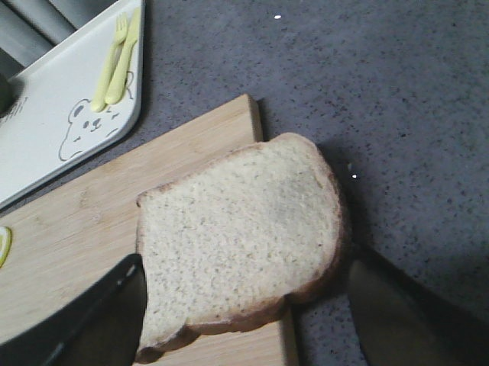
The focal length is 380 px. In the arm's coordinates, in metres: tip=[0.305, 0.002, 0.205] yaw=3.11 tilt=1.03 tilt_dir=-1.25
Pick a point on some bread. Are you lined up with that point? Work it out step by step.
Bread: pixel (241, 236)
Spot straight below the gripper: (353, 330)
Offset right in the image ≈ -0.045 m
Offset up in the image ≈ 0.049 m
Image right, in the arm's axes = (cos(yaw), sin(yaw)) = (cos(3.11), sin(3.11)) = (-1.000, 0.032)
Image up, in the arm's axes = (-sin(yaw), cos(yaw)) = (-0.032, -1.000)
Move = offset right × image right + offset up × image up = -0.045 × (-1.000, 0.032) + 0.049 × (-0.032, -1.000) = (0.043, -0.050) m
New position = tip + move = (0.305, 0.002) + (0.043, -0.050) = (0.348, -0.048) m
Length of the move = √(0.043² + (-0.050)²) = 0.066 m
Lined up (within 0.02 m)? 0.066 ≥ 0.02, so no
